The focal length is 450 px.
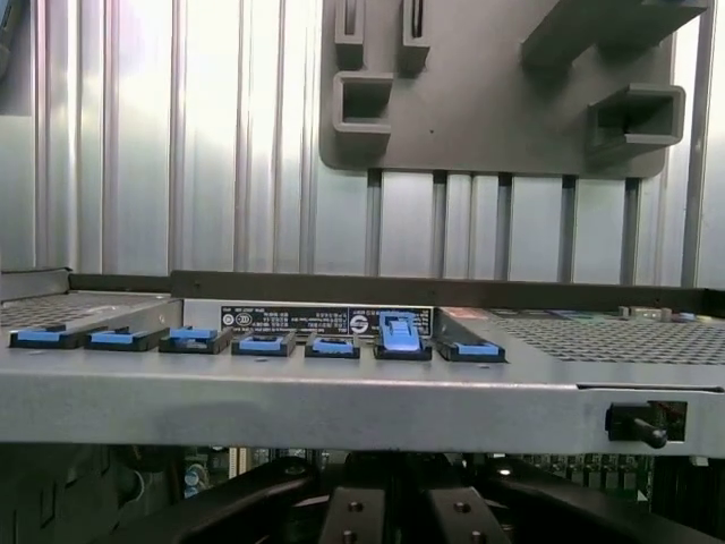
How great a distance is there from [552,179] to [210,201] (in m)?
0.21

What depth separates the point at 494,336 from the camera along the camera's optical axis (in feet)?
0.55

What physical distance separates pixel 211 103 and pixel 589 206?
237mm

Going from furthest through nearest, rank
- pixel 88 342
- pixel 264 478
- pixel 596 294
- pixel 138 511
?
pixel 596 294 > pixel 138 511 > pixel 88 342 > pixel 264 478

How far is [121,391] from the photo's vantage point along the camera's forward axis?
0.10 meters

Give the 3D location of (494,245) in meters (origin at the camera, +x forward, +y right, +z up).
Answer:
(0.272, 0.081, 0.019)

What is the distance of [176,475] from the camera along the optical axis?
24.9 centimetres

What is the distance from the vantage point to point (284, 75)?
0.26 m

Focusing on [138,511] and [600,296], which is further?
[600,296]

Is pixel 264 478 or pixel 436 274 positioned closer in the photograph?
pixel 264 478

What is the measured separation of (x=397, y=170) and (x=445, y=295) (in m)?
0.08

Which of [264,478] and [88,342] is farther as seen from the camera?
[88,342]

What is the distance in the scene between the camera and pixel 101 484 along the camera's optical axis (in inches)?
7.26

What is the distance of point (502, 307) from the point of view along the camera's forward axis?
25.7 centimetres

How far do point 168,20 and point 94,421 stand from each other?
24.8 cm

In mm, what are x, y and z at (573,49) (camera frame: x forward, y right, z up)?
(240, 116, 124)

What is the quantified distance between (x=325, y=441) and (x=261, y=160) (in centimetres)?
20.2

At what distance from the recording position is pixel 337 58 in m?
0.25

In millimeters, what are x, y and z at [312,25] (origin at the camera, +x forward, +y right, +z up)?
(261, -29, 149)

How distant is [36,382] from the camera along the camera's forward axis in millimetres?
100

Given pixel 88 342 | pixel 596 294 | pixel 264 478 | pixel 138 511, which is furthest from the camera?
pixel 596 294

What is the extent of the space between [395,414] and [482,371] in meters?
0.03

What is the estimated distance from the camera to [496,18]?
0.852 ft
